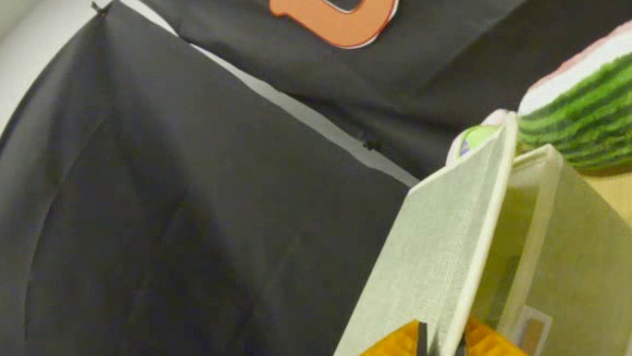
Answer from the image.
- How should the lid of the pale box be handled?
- Grip it by its edge and swing it slowly so that the box doesn't tip or shift.
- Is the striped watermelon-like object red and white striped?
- No, its stripes are light and dark green.
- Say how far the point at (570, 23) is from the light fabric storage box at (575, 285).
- 51.1 centimetres
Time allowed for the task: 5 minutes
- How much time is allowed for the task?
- 5 minutes
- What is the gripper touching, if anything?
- The orange gripper fingers appear to be on either side of the edge of the pale box's lid.
